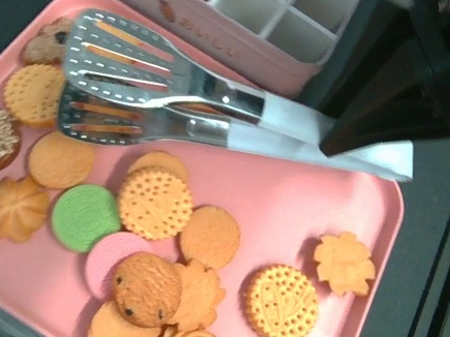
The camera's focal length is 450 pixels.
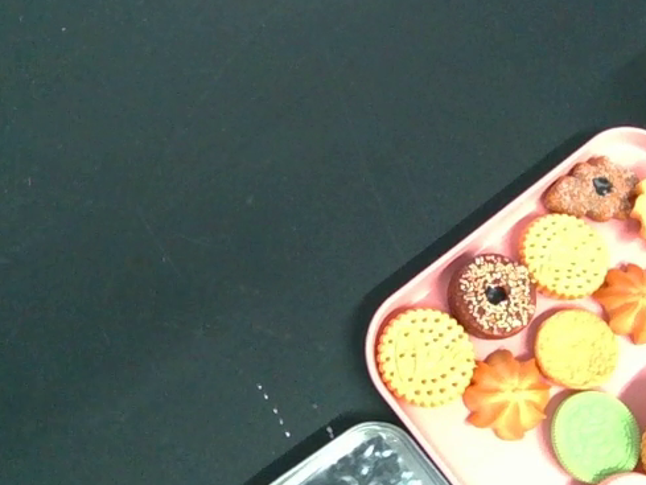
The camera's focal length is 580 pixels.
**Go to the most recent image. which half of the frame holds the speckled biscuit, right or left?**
right

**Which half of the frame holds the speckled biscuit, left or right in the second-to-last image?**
left

